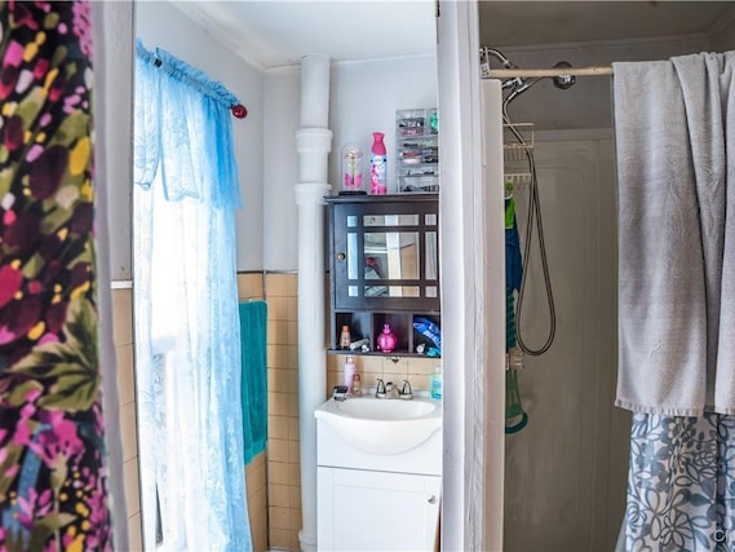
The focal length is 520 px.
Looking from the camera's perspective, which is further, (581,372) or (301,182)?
(581,372)

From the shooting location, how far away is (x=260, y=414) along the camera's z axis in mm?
1514

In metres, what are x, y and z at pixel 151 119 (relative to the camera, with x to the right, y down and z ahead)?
(-0.44, -0.32, 1.05)

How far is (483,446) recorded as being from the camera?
0.92 m

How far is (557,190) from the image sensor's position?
185cm

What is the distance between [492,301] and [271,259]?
751mm

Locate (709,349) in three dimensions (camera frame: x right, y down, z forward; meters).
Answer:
(0.70, 0.15, 1.08)

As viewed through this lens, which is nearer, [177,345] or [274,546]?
[177,345]

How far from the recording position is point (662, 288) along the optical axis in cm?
106

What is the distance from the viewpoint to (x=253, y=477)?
1514mm

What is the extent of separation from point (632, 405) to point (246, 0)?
1295mm

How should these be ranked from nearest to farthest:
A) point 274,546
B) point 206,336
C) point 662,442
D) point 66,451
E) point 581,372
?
point 66,451 < point 662,442 < point 206,336 < point 274,546 < point 581,372

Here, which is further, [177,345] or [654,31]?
[654,31]

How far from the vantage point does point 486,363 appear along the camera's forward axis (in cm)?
92

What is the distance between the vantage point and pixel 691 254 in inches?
41.8

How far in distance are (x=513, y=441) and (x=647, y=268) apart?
101 cm

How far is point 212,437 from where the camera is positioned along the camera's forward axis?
1.34m

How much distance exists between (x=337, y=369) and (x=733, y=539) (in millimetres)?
1065

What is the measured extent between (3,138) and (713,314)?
3.99 feet

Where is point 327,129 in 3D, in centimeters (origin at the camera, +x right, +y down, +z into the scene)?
(-12, -44, 156)

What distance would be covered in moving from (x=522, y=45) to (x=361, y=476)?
1589 mm

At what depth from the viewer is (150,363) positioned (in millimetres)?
1019

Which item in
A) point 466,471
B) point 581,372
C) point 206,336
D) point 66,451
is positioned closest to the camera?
point 66,451
